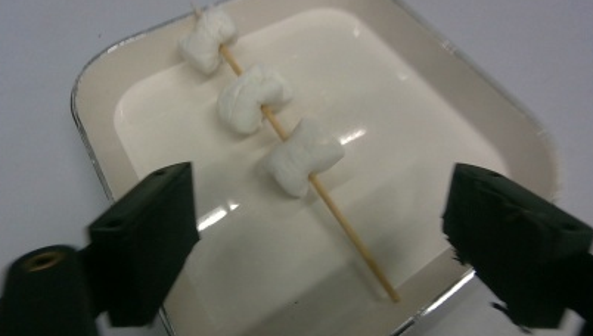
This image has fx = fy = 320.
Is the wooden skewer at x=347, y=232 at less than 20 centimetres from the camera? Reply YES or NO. YES
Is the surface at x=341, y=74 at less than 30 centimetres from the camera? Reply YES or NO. YES
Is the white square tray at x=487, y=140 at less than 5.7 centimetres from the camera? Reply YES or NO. NO
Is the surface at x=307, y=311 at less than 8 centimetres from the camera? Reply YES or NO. NO
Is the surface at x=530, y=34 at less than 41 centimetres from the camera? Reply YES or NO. YES
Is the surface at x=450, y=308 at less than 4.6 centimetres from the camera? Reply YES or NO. NO
